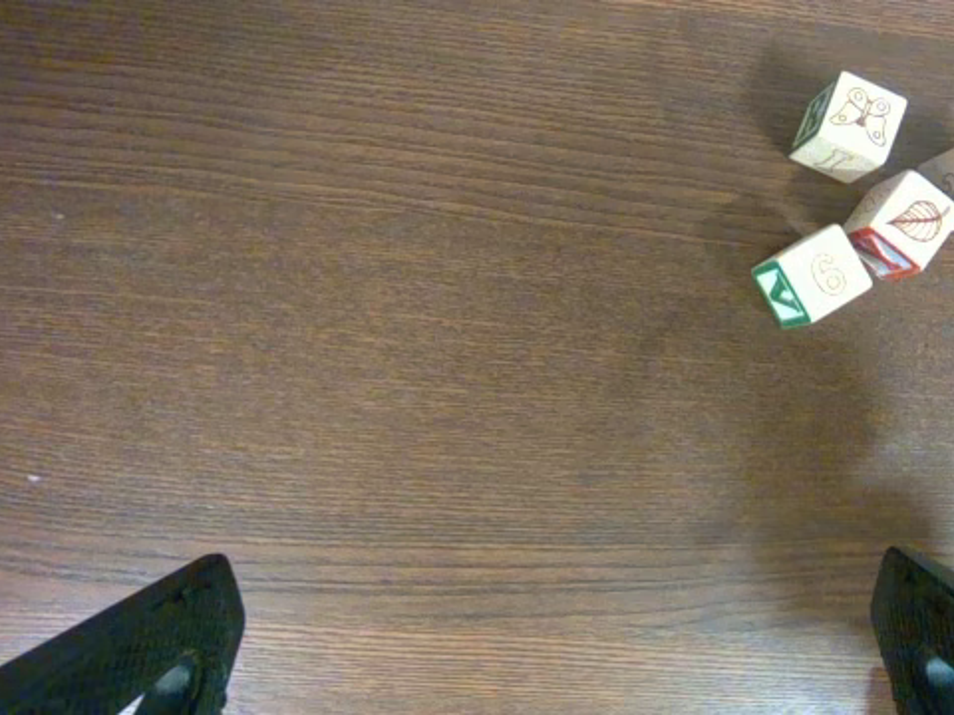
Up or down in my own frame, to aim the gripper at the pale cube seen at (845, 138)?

up

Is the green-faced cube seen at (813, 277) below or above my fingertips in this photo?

above

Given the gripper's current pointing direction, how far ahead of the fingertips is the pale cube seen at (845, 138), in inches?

approximately 7.9 inches

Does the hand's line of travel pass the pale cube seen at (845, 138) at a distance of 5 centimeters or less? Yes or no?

no

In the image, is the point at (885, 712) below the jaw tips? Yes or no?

yes

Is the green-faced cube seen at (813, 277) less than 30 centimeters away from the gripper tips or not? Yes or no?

yes

